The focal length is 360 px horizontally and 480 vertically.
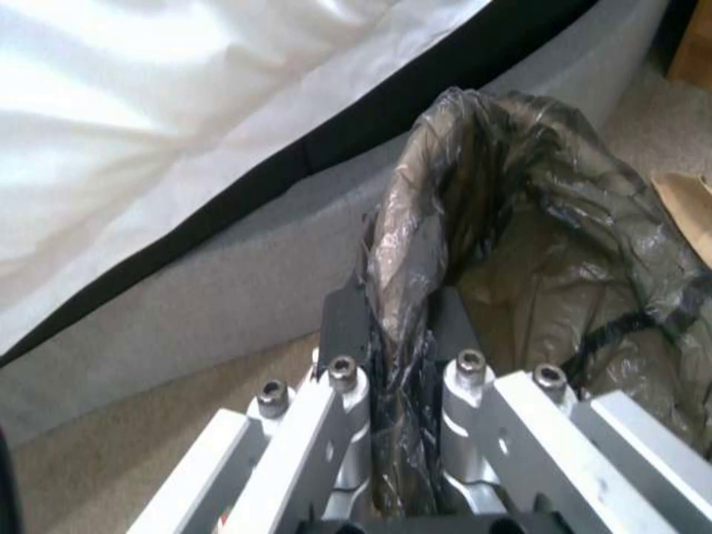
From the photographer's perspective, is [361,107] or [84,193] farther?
[361,107]

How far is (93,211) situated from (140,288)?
0.160m

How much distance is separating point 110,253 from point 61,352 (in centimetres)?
23.8

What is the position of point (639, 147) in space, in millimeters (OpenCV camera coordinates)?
(491, -159, 616)

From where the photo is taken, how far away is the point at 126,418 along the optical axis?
549 millimetres

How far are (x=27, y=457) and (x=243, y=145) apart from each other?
54.8cm

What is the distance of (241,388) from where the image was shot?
1.796ft

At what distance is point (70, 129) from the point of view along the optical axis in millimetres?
232

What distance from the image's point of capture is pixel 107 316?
43.6cm

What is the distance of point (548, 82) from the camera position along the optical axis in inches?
18.22

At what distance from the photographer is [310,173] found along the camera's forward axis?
1.428 feet

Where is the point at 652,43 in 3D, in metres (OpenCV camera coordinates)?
(0.560, -0.320, 0.674)

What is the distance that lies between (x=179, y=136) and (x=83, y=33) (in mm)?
77

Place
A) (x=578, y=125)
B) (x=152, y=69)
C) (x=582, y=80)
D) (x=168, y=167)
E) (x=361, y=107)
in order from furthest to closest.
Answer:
1. (x=582, y=80)
2. (x=361, y=107)
3. (x=168, y=167)
4. (x=152, y=69)
5. (x=578, y=125)

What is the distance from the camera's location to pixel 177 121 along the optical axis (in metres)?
0.268

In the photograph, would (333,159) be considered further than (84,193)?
Yes

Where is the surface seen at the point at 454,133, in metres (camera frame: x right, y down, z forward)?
(0.039, -0.041, 0.142)

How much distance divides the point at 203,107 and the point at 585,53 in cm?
48.5

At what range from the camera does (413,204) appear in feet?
0.410

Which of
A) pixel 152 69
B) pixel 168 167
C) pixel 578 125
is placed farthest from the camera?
pixel 168 167

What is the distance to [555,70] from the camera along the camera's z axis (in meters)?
0.467

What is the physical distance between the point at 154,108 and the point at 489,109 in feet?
0.729

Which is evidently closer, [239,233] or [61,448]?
[239,233]
